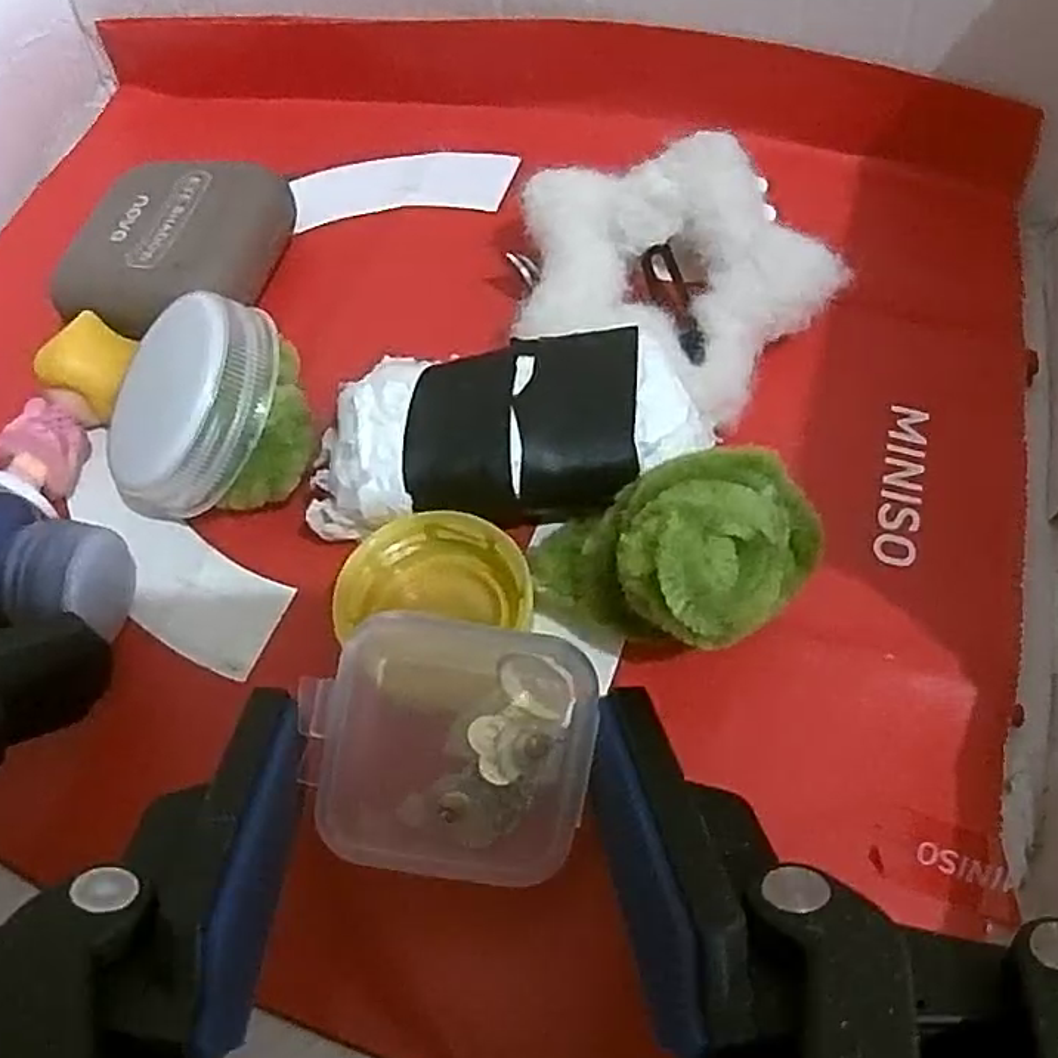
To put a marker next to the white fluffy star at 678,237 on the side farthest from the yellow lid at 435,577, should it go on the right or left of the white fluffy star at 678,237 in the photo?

right

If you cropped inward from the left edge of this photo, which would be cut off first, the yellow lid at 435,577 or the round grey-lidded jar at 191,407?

the round grey-lidded jar

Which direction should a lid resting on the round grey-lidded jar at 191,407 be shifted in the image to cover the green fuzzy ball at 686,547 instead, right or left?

right

